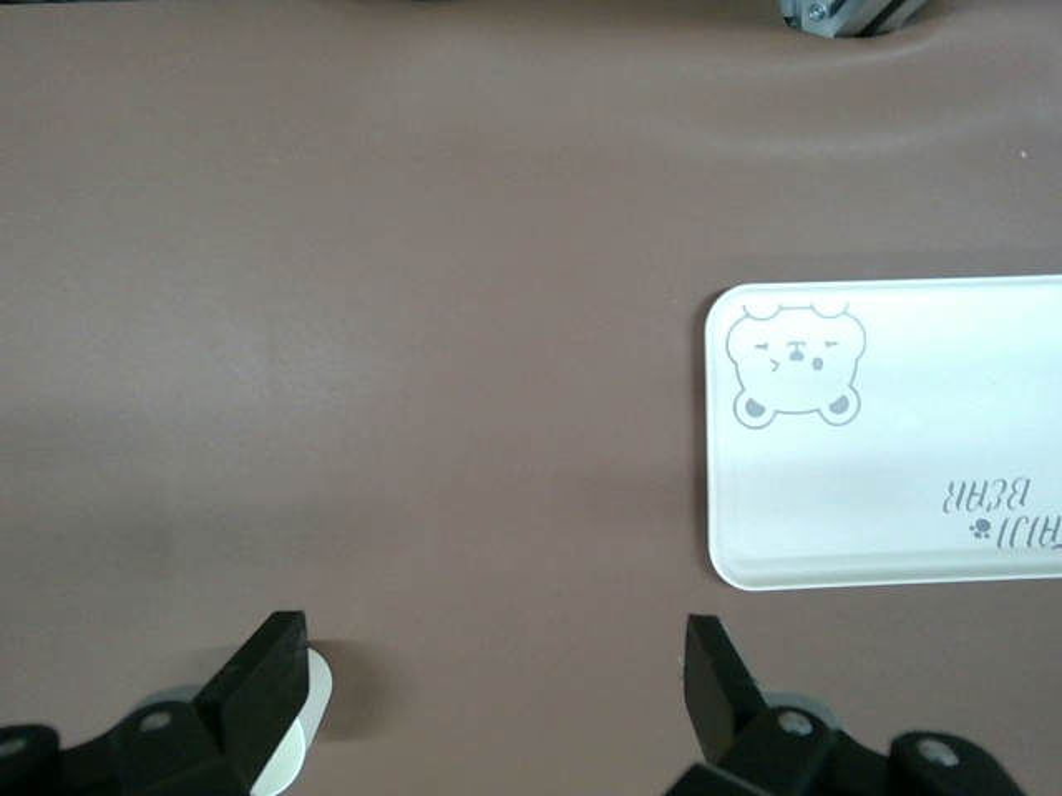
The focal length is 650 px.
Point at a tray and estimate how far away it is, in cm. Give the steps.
Pixel: (883, 423)
Edge pixels: (881, 282), (889, 582)
Size in the image = sqrt((889 - 881)^2 + (582 - 282)^2) = 300 px
True size: about 22.3 cm
Depth = focal length * true size / size in the image = 650 * 22.3 / 300 = 48.3 cm
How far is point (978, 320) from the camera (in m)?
0.469
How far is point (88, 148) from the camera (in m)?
0.454
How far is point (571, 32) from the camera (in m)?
0.456
